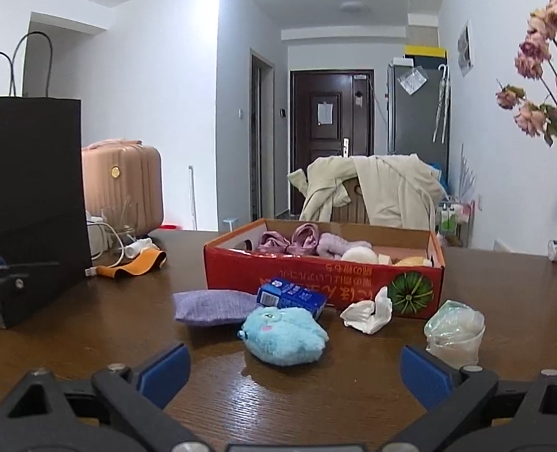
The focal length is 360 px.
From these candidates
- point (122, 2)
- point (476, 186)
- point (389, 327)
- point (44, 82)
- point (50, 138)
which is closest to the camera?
point (389, 327)

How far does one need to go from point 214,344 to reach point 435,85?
3070mm

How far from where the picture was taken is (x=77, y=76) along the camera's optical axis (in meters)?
3.243

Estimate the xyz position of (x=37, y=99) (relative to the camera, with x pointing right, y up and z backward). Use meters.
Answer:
(-0.378, 0.209, -0.442)

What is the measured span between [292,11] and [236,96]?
4.811 ft

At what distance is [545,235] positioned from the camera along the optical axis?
35.49 inches

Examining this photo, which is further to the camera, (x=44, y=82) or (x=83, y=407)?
(x=44, y=82)

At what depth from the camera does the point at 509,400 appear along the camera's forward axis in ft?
0.214

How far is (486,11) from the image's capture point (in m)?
1.374

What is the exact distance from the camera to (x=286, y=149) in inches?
191.22

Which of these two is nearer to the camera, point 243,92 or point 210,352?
point 210,352

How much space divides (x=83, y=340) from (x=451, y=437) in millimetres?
421

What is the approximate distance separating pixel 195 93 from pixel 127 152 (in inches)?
94.08

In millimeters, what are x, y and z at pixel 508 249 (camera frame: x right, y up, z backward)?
(951, -76, -1258)

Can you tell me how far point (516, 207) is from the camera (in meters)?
1.190

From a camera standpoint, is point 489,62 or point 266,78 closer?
point 489,62

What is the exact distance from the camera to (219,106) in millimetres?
2960

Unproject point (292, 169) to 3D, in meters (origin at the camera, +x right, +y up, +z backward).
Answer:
(0.190, 0.789, -4.980)

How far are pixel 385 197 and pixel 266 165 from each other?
3158 millimetres

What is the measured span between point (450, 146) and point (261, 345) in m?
2.943

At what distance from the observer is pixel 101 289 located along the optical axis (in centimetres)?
52.6

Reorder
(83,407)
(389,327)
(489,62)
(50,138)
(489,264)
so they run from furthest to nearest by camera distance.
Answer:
(489,62) → (489,264) → (50,138) → (389,327) → (83,407)

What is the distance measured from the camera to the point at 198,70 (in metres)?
2.856
